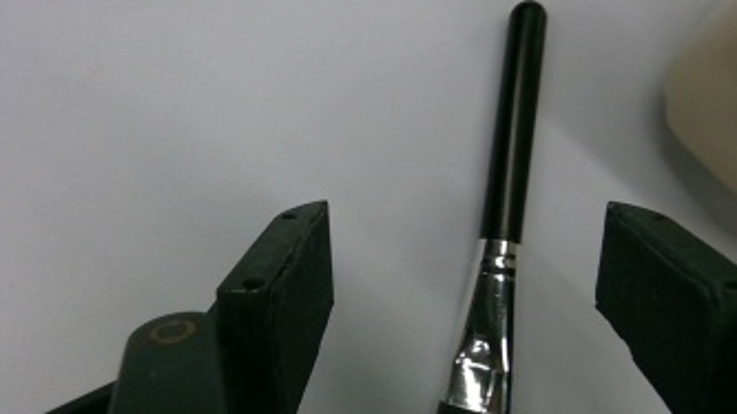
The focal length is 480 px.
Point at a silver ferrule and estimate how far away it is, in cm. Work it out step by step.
Location: (481, 368)
Edges: (476, 409), (504, 241)
Span in pixels = sqrt((504 - 476)**2 + (409 - 241)**2) = 170 px
Actual span ~ 4.5 cm
Depth = focal length * actual span / span in pixels = 480 * 4.5 / 170 = 12.7 cm
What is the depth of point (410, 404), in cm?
13.1
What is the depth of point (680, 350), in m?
0.07
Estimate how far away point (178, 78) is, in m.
0.14
